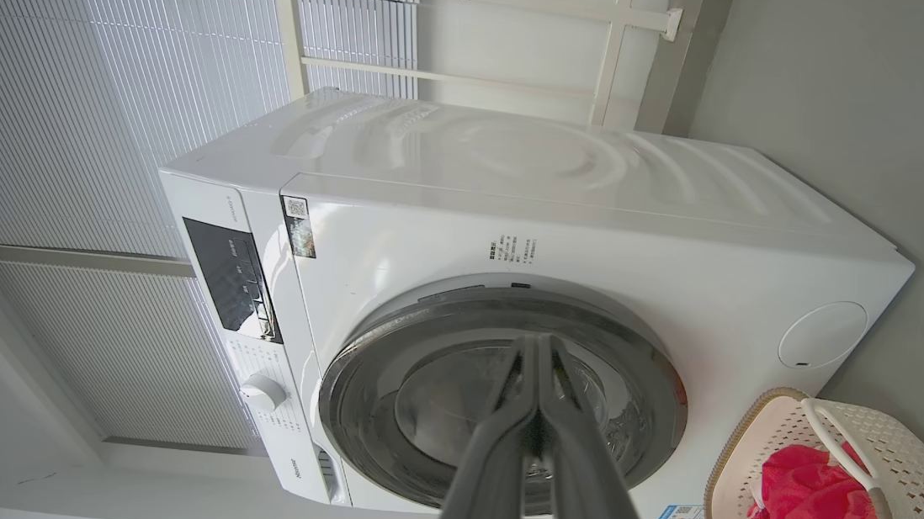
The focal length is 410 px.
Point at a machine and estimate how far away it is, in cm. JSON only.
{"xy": [576, 231], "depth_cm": 40.3}
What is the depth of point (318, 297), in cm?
42.2
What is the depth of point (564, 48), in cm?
105.4
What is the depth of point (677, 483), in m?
0.610
